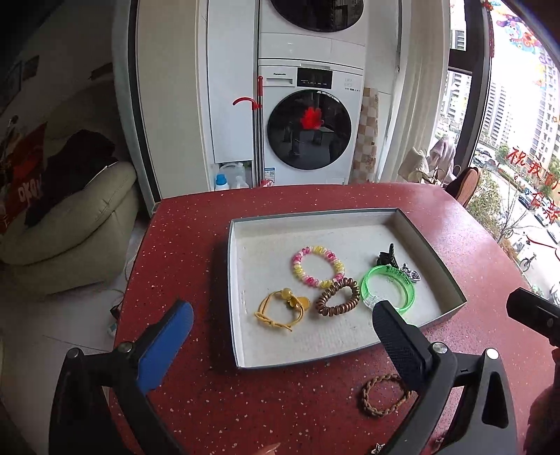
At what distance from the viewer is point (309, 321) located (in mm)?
221

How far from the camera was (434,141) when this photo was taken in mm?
883

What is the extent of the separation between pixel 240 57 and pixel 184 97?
0.42 meters

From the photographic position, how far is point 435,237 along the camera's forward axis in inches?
13.23

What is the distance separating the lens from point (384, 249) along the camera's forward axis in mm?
306

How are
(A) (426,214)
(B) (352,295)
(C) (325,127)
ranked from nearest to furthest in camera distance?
(B) (352,295) < (A) (426,214) < (C) (325,127)

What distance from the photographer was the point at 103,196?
0.56m

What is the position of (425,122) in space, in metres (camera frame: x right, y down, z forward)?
(0.771, -0.630, 0.844)

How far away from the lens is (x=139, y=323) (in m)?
0.21

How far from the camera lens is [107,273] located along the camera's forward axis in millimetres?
707

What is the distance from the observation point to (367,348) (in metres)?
0.20

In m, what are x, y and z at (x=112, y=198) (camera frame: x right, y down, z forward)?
(-0.621, -0.150, 0.602)

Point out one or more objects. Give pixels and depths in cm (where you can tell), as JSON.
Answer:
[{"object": "pink-yellow bead bracelet", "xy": [317, 266]}, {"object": "window", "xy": [518, 140]}, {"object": "green bangle", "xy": [389, 289]}, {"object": "brown braided bracelet", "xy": [383, 396]}, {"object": "brown spiral tie", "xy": [338, 298]}, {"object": "washing machine", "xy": [310, 123], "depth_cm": 107.3}]

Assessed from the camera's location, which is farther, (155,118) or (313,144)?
(313,144)

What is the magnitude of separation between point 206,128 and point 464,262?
107.0 cm

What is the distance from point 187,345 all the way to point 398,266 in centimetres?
28.0

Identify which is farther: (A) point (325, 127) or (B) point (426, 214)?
(A) point (325, 127)

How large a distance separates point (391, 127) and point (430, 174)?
72.0 centimetres
